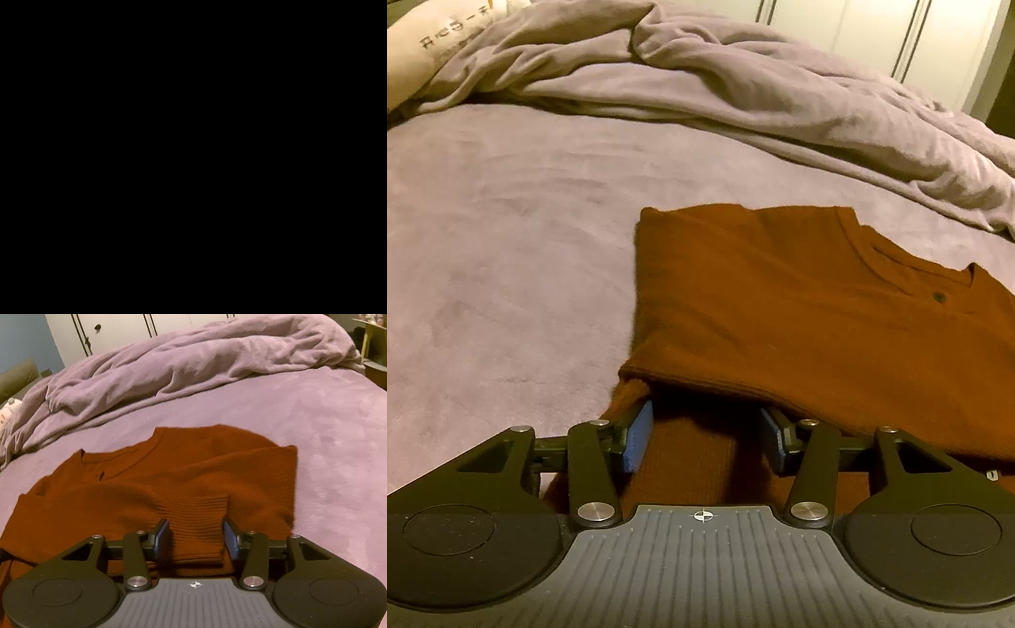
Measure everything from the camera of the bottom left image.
1. The sweater @ (166, 479) and the crumpled lilac duvet @ (193, 360): distance in centimetres? Digits only.
34.1
2. Seen from the camera, which is farther off, the ribbed sleeve cuff @ (198, 523) or the crumpled lilac duvet @ (193, 360)?
crumpled lilac duvet
3. Between the surface at (150, 417) and the surface at (66, 478), what's the distance in centimetres? Digits only.
21.2
4. From this vantage point, how far off is the surface at (212, 318) in centimetres? Digits only.
149.7
5. Distance of the sweater @ (166, 479) from the lens in centimetres? Digits only.
22.6
6. The surface at (87, 377) is it farther from camera than the surface at (150, 417)?
yep
7. Estimate, in the real 3D scene, the distance from the ribbed sleeve cuff @ (198, 523) to the surface at (212, 318). Give it in centimetres. Digits only.
206.6
8. I'd like the distance from the camera to the surface at (322, 390). Give it in centimetres. Digits only.
30.7
